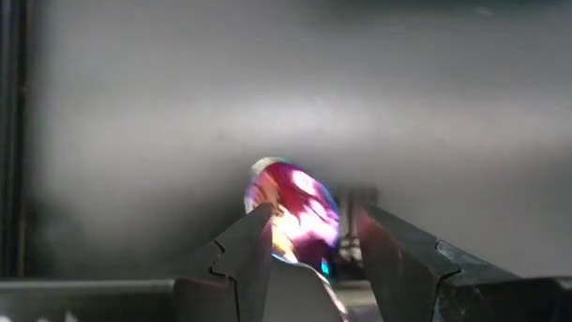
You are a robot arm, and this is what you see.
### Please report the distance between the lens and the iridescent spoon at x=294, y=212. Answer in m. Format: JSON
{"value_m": 0.128}

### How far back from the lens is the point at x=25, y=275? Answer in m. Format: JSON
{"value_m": 0.135}

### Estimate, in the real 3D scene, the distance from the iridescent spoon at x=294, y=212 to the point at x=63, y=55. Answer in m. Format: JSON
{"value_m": 0.127}

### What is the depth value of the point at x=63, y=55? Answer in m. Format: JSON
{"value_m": 0.139}

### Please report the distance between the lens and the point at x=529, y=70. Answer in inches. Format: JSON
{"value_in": 5.9}

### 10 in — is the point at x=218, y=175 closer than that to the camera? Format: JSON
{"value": true}

